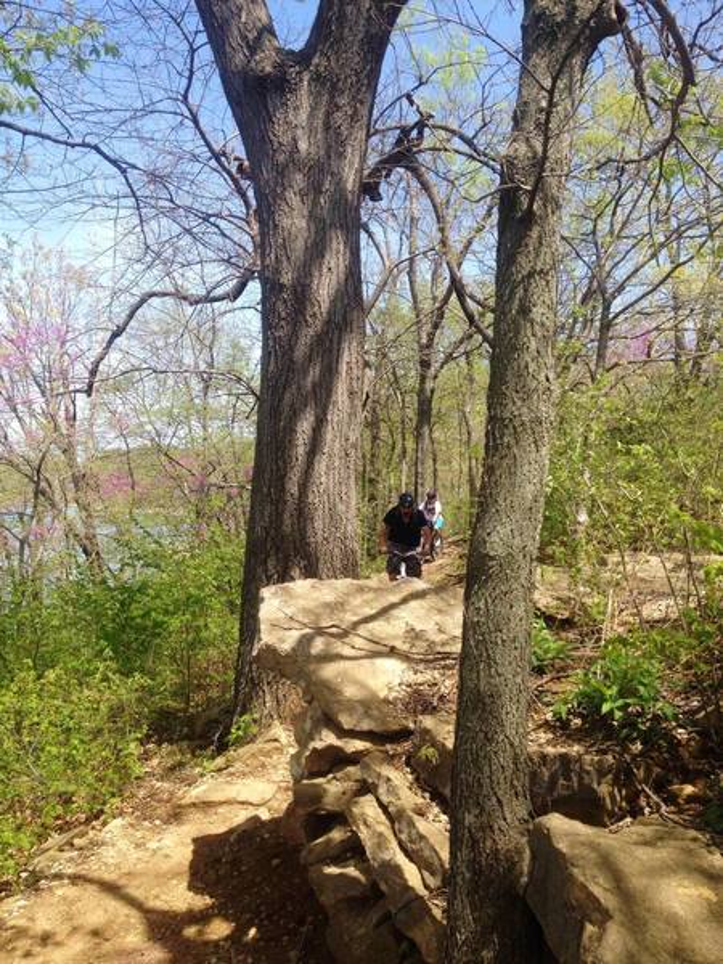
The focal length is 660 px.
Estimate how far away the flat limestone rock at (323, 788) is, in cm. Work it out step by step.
Opposite edges: (293, 804), (362, 785)
Physical size ≈ 35.6 cm
Size in pixels = √((362 - 293)² + (804 - 785)²) = 72 px
Depth = focal length · physical size / size in pixels = 660 · 35.6 / 72 = 326.3 cm
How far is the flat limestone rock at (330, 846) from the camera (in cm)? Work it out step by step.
Opposite edges: (305, 865), (354, 833)
Physical size ≈ 28.4 cm
Size in pixels = √((354 - 305)² + (865 - 833)²) = 59 px
Depth = focal length · physical size / size in pixels = 660 · 28.4 / 59 = 317.7 cm
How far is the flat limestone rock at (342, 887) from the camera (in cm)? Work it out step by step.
Opposite edges: (312, 889), (371, 875)
Physical size ≈ 27.7 cm
Size in pixels = √((371 - 312)² + (889 - 875)²) = 61 px
Depth = focal length · physical size / size in pixels = 660 · 27.7 / 61 = 299.7 cm
